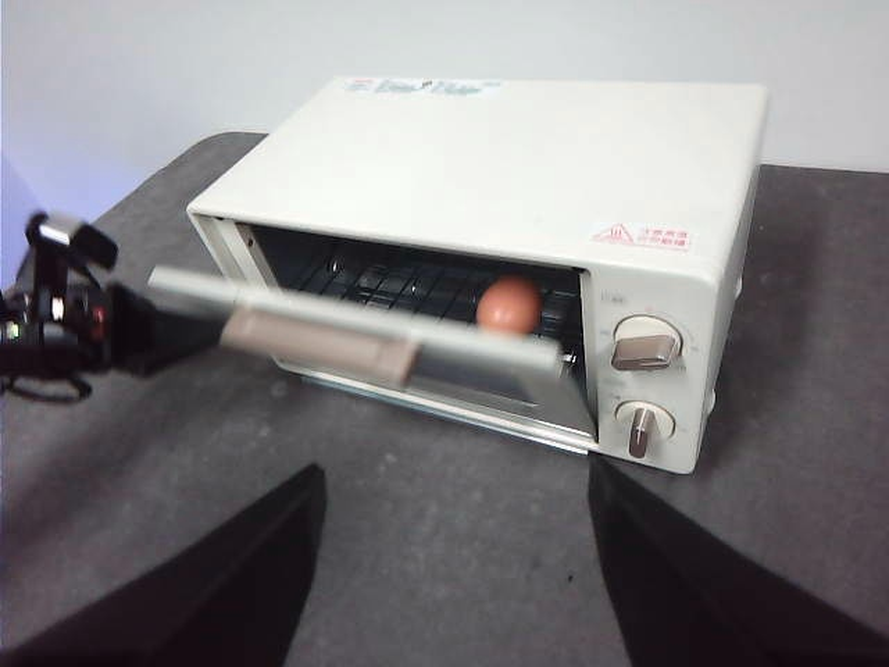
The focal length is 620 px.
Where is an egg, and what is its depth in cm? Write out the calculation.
Location: (509, 300)
Edges: (479, 300), (540, 309)
Apparent size = √((540 - 479)² + (309 - 300)²) = 62 px
True size ≈ 4.5 cm
Depth = focal length × true size / apparent size = 620 × 4.5 / 62 = 45.0 cm
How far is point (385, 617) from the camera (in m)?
0.417
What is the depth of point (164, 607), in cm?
7.4
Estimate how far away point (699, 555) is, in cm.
8.4
